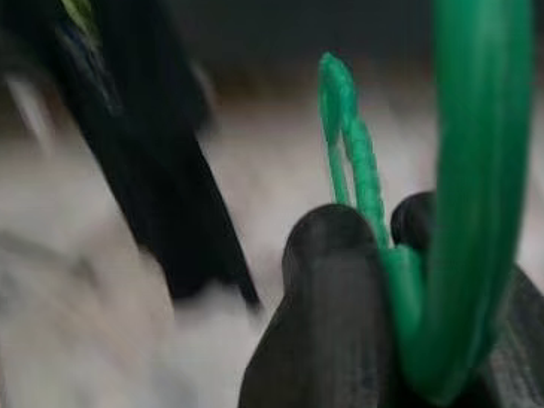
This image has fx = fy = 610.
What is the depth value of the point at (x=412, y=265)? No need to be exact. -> 7 cm
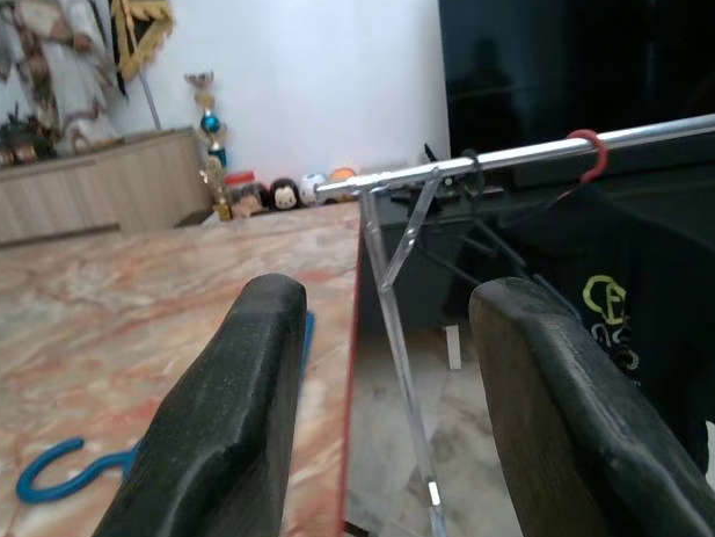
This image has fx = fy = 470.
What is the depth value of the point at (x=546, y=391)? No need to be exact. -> 7 cm
